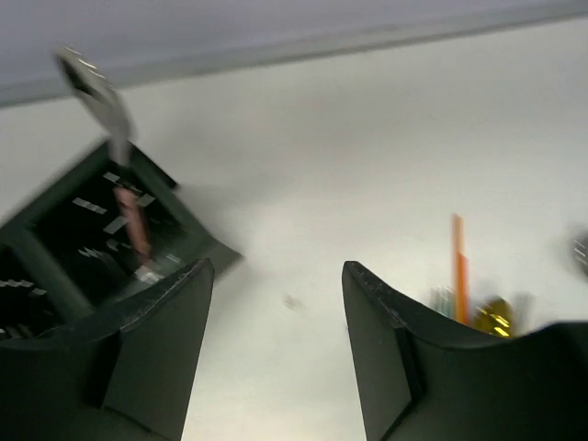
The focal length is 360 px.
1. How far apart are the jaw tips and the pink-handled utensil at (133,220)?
~15.5 cm
